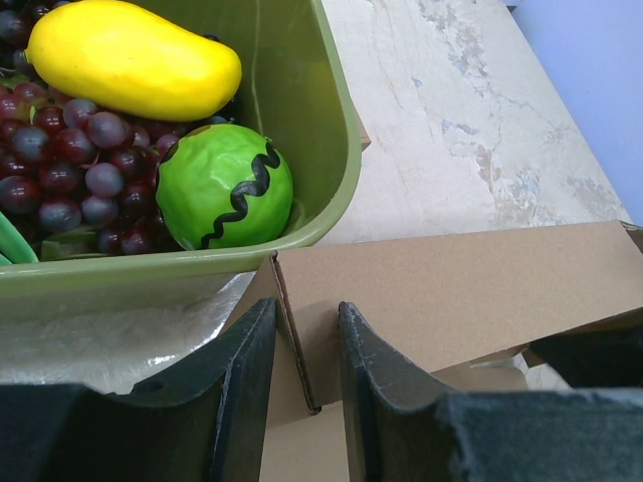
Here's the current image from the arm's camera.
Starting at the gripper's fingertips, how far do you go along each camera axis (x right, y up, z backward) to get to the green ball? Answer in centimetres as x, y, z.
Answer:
[-4.6, 5.1, -5.7]
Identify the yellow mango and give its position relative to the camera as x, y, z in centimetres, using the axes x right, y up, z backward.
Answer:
[-12.5, 10.9, -22.0]
